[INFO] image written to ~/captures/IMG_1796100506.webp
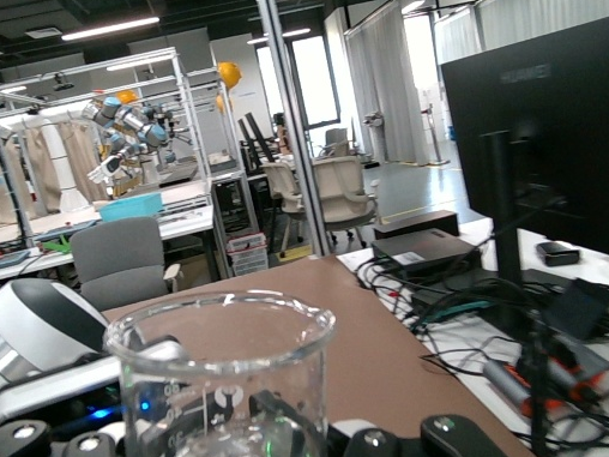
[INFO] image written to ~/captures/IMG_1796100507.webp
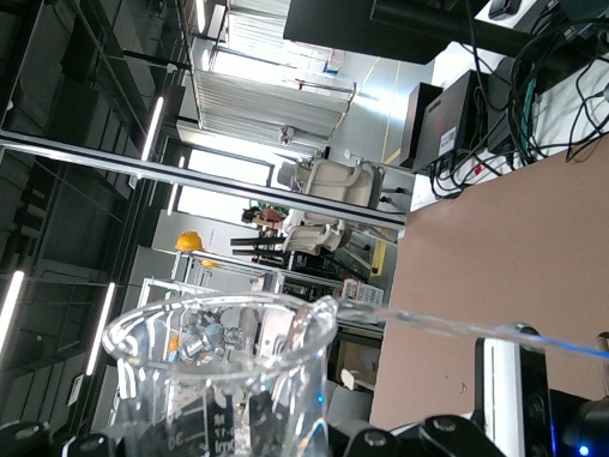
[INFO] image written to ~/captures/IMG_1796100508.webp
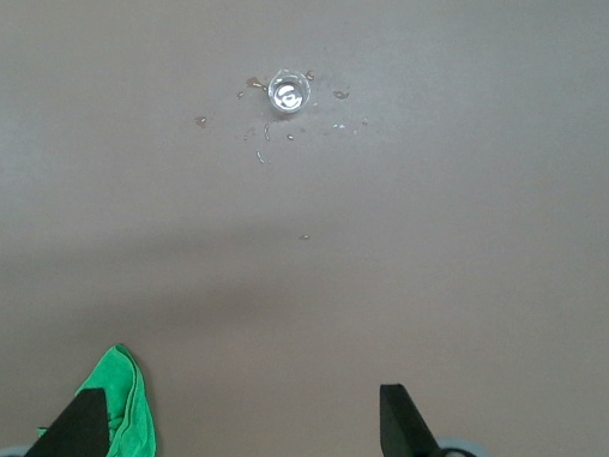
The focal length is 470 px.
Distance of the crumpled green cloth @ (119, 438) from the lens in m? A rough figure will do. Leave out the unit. 0.65
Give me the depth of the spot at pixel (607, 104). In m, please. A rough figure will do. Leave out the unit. 0.65
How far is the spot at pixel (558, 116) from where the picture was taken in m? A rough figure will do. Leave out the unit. 0.65
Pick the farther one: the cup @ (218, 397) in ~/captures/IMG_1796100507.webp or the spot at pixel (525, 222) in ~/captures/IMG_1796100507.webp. spot at pixel (525, 222) in ~/captures/IMG_1796100507.webp
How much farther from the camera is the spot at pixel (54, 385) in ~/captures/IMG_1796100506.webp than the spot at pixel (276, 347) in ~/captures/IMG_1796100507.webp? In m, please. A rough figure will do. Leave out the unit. 0.06
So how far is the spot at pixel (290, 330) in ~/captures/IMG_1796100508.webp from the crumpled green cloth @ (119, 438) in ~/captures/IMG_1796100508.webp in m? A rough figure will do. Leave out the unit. 0.29
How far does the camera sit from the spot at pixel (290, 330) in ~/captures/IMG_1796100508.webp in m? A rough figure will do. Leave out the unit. 0.68
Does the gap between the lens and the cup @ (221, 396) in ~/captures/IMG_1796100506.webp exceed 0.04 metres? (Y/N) Y
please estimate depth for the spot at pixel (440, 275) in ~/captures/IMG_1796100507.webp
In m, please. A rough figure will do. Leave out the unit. 1.03
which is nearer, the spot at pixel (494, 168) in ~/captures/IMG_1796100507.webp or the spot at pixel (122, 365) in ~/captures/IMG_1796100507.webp spot at pixel (122, 365) in ~/captures/IMG_1796100507.webp
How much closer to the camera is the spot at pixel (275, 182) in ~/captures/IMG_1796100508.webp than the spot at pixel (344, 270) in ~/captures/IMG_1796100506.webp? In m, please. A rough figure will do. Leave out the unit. 0.57
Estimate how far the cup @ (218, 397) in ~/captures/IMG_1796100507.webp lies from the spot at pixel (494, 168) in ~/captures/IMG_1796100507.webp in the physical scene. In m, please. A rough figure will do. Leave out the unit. 0.92
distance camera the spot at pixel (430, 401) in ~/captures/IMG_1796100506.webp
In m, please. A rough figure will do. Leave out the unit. 0.65
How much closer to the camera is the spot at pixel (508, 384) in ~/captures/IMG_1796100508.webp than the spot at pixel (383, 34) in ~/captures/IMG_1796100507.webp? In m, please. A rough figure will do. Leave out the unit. 0.17
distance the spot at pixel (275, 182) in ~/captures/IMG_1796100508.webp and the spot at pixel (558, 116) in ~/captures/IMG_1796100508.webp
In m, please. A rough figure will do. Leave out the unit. 0.40
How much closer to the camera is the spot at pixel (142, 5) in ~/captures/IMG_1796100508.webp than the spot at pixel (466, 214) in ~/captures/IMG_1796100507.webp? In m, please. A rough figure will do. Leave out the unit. 0.38
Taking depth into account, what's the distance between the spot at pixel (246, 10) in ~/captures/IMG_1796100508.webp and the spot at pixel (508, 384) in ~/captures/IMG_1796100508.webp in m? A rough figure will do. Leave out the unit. 0.65
